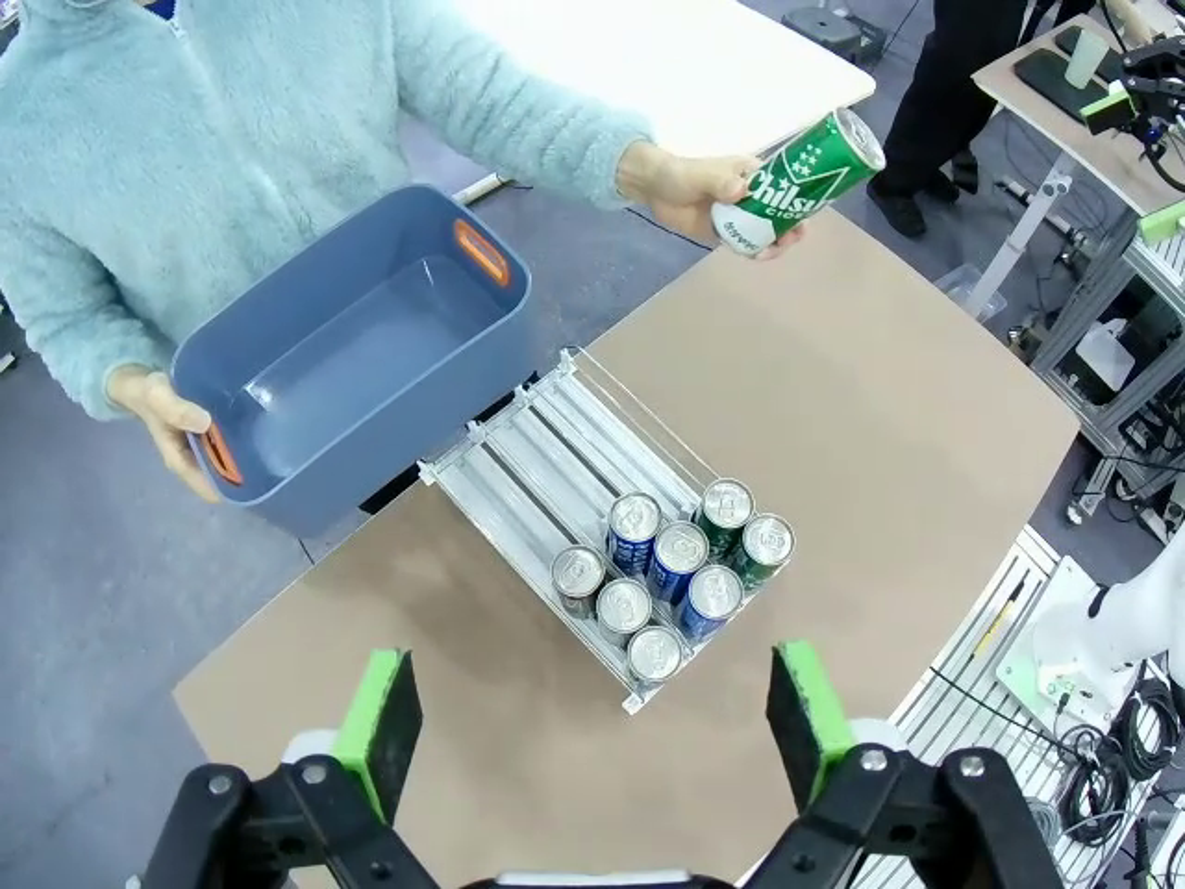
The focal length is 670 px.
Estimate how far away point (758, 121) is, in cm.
109.8
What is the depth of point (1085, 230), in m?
2.23
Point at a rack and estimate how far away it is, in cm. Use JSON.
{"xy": [537, 476], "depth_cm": 79.4}
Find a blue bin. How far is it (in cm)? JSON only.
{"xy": [352, 362], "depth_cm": 67.5}
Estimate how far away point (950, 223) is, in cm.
221.6
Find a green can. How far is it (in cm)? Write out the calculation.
Position in the image: (763, 554)
Endpoints: (742, 531), (780, 569)
Apparent size = sqrt((780 - 742)^2 + (569 - 531)^2) = 54 px
True size: about 5.2 cm
Distance = focal length * true size / apparent size = 670 * 5.2 / 54 = 64.5 cm
